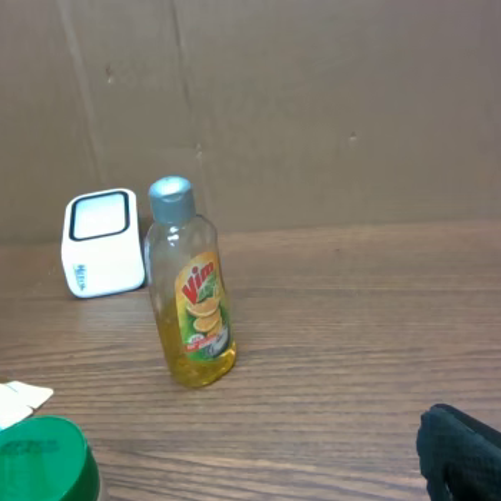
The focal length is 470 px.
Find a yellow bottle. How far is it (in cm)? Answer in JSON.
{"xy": [191, 305], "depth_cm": 34.2}
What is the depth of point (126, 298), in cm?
52.2
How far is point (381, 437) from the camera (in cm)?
30.1
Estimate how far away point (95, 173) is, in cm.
65.4
